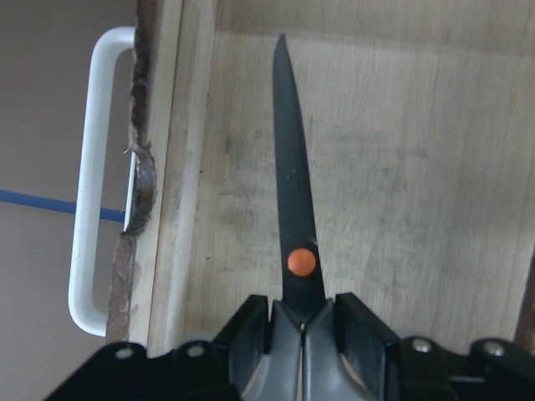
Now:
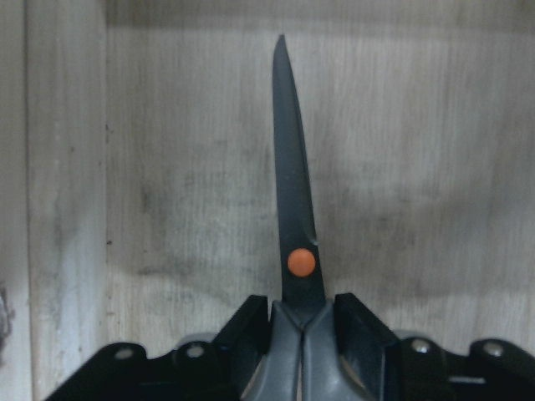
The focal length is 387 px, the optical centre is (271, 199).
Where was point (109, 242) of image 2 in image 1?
[201, 171]
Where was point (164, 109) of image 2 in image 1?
[246, 86]
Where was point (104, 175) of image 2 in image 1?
[204, 126]
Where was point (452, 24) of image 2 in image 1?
[441, 43]
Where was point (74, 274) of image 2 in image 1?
[186, 180]
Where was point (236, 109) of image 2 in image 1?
hidden
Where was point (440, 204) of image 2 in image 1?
[427, 163]
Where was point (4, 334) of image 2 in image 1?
[153, 201]
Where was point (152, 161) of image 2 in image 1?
[235, 119]
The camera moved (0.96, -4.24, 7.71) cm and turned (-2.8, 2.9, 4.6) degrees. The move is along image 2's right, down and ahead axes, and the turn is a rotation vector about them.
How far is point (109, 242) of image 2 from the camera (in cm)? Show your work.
Match in image 1: (201, 171)
Lens distortion: small
Corrected for the turn = (201, 171) rotated by (2.8, -2.9, -4.6) degrees = (177, 158)
Shift in y = 158 - 242 = -84 px
Pixels from centre = 158 - 199 = -41 px
Depth = (focal length * move down - pixels from centre * move ahead) / shift = (387 * (-4.24) - (-41) * 7.71) / (-84) = (-1640.88 - (-316.11)) / (-84) = -1324.77 / (-84) = 15.8 cm
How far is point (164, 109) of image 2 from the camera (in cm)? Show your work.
Match in image 1: (246, 86)
Lens distortion: small
Corrected for the turn = (246, 86) rotated by (2.8, -2.9, -4.6) degrees = (216, 68)
Shift in x = 216 - 164 = 52 px
Pixels from centre = 216 - 271 = -55 px
Depth = (focal length * move right - pixels from centre * move ahead) / shift = (387 * 0.96 - (-55) * 7.71) / 52 = (371.52 - (-424.05)) / 52 = 795.57 / 52 = 15.3 cm
